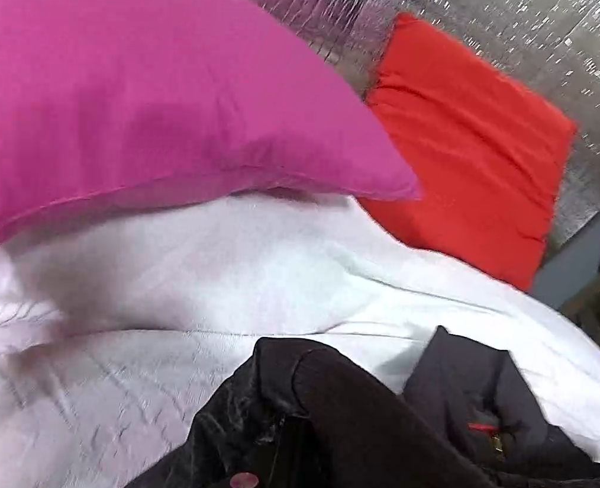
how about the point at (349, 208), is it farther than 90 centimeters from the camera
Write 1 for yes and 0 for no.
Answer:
0
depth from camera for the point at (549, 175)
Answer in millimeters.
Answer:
About 547 millimeters.
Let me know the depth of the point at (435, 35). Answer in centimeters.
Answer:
Roughly 52.1 centimeters.
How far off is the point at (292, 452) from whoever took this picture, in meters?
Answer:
I'd estimate 0.085 meters.
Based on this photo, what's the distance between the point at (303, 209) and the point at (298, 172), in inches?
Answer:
Around 2.9 inches, point to point.
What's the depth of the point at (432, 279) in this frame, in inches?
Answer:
I'd say 15.2 inches.
